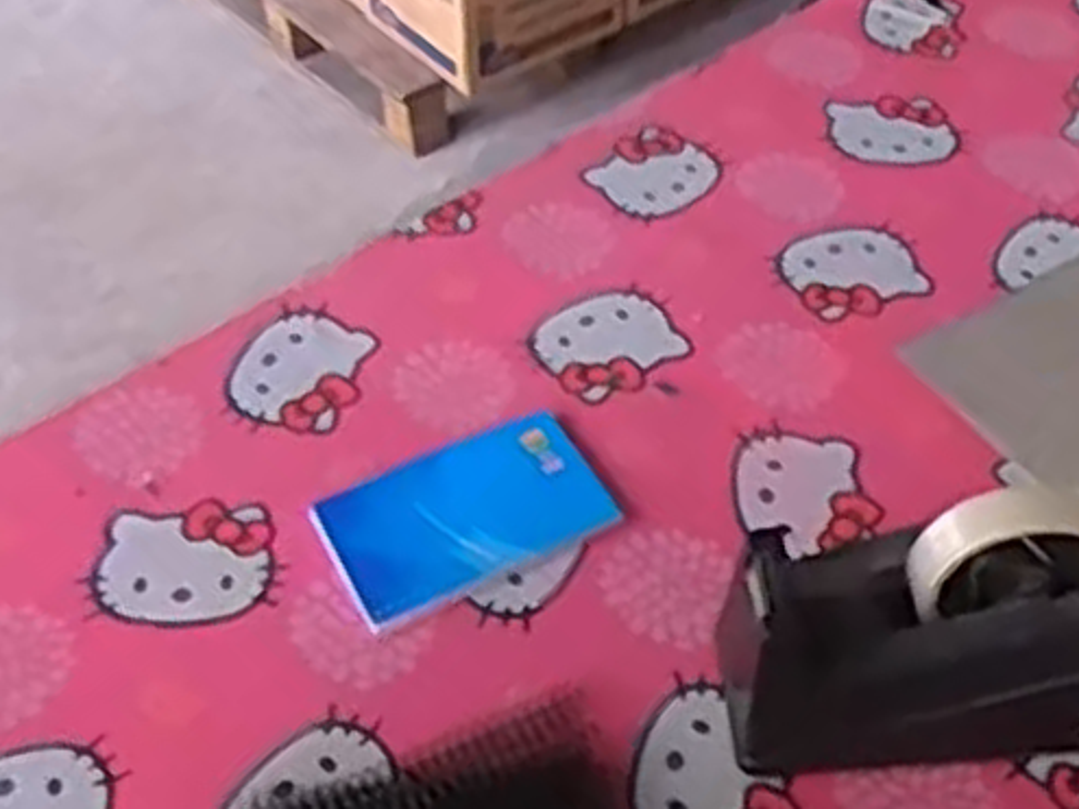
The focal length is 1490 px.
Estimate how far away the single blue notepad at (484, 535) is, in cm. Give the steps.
Edge pixels: (338, 574), (589, 459)
True size ~ 13.2 cm
Apparent size = sqrt((589 - 338)**2 + (574 - 459)**2) = 276 px
Distance = focal length * true size / apparent size = 1490 * 13.2 / 276 = 71.3 cm
